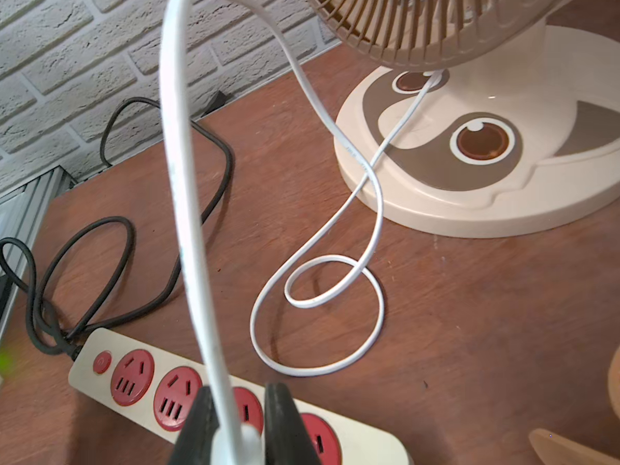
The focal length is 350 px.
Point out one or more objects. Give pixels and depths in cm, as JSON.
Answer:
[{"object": "beige round desk fan", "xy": [519, 193], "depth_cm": 25.2}, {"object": "long cream power strip", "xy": [372, 452], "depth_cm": 18.9}]

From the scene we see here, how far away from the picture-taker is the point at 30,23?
38.3cm

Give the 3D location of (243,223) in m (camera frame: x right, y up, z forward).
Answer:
(-0.067, 0.009, 0.332)

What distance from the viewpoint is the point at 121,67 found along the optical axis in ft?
1.489

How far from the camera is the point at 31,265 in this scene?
0.377 meters

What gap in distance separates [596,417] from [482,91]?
206 mm

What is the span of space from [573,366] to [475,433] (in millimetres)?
59

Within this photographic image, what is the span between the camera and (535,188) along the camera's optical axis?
251 millimetres

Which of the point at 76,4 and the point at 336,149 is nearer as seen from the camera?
the point at 336,149

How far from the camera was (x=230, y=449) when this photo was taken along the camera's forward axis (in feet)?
0.230

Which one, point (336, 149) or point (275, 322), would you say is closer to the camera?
point (275, 322)

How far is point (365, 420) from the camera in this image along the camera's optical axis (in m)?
0.221

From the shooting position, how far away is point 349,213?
0.997 feet

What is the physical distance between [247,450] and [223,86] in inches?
20.85

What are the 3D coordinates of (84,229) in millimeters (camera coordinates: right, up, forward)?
(-282, 2, 394)

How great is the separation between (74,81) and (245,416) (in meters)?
0.492

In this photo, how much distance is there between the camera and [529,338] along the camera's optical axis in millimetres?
224

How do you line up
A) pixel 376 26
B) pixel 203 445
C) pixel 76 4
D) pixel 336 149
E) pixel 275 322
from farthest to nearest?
1. pixel 76 4
2. pixel 336 149
3. pixel 275 322
4. pixel 376 26
5. pixel 203 445
